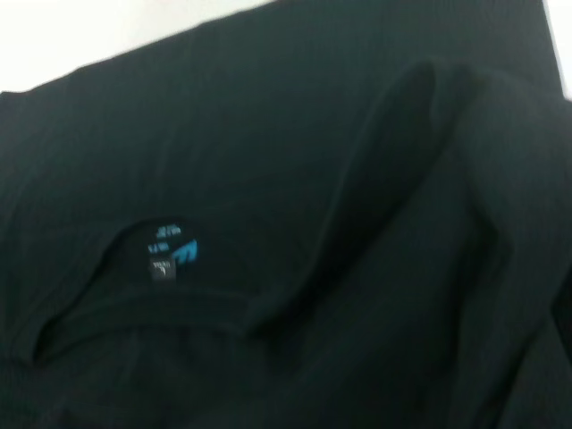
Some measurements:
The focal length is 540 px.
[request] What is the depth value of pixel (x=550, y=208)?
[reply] 23.8 cm.
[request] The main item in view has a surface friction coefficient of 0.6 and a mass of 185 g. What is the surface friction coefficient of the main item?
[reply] Its surface friction coefficient is 0.6.
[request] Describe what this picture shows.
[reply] A blurry close-up of a dark garment with a neck opening and small printed markings inside it, lying rumpled against a white background.
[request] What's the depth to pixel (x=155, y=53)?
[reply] 50.2 cm.
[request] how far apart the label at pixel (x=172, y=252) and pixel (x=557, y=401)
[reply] 22.4 cm.
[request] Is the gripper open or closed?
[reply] I can't tell, because no gripper fingers can be clearly seen in the photo.
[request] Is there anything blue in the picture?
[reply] Yes, some small blue printing.
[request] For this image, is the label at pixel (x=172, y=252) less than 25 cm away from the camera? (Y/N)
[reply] N.
